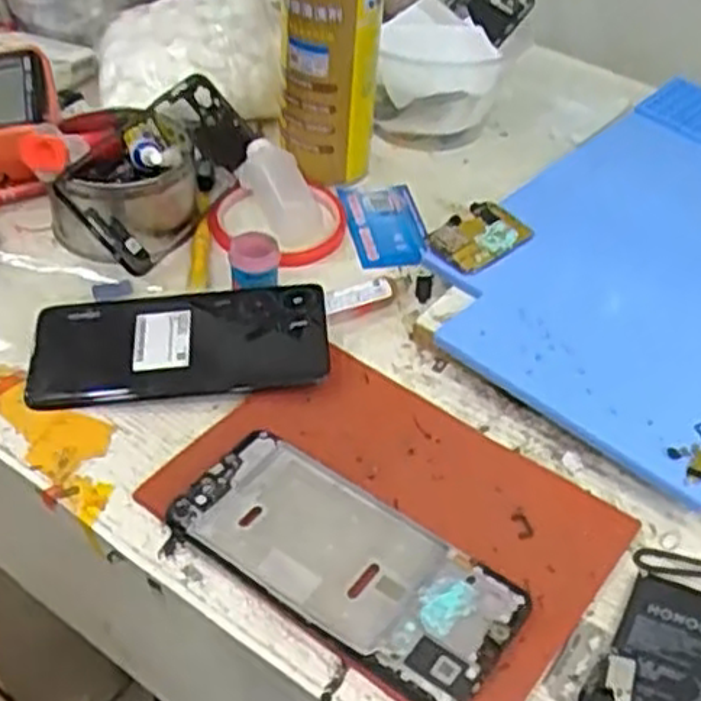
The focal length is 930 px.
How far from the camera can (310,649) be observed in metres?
0.407

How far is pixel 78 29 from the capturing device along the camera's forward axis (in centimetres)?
75.7

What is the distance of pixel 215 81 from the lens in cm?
67.1

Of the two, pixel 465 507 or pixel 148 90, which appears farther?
pixel 148 90

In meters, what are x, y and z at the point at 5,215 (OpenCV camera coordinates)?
(-0.229, -0.090, 0.620)

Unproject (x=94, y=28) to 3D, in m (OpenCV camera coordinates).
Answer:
(-0.207, -0.261, 0.753)

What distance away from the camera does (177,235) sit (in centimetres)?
60.0

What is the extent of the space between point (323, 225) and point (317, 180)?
0.167 feet

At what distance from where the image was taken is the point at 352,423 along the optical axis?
499 millimetres

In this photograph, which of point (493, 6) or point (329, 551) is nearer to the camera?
point (329, 551)

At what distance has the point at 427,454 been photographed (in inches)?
19.13

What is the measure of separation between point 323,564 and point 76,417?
0.540 feet

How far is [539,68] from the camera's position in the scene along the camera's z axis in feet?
2.498

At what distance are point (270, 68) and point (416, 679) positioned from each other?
1.569 feet

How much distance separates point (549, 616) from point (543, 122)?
456 millimetres

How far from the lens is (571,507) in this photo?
1.540 feet

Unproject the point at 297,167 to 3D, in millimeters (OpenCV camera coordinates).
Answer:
(-37, -130, 658)

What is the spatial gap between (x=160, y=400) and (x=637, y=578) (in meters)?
0.262

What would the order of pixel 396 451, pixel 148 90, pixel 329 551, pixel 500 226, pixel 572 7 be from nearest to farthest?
pixel 329 551 → pixel 396 451 → pixel 500 226 → pixel 148 90 → pixel 572 7

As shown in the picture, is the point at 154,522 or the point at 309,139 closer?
the point at 154,522

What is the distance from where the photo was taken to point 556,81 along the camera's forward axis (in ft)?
2.508

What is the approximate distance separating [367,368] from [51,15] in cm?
44.9

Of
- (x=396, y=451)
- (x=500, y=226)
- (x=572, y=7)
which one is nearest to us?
(x=396, y=451)
